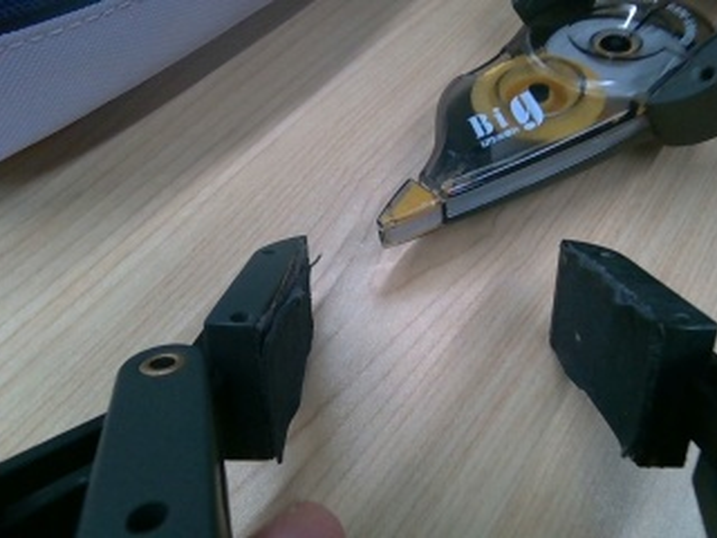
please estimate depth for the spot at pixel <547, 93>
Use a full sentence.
Seen from the camera, the spot at pixel <547, 93> lies at a depth of 0.112 m.
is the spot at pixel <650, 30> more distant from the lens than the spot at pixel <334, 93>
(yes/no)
no
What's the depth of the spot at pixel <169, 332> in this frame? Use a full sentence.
From where the picture was taken, the spot at pixel <169, 332> is about 0.111 m away.
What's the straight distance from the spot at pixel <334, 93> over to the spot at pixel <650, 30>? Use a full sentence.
Measured point to point, the spot at pixel <334, 93> and the spot at pixel <650, 30> are 0.086 m apart.
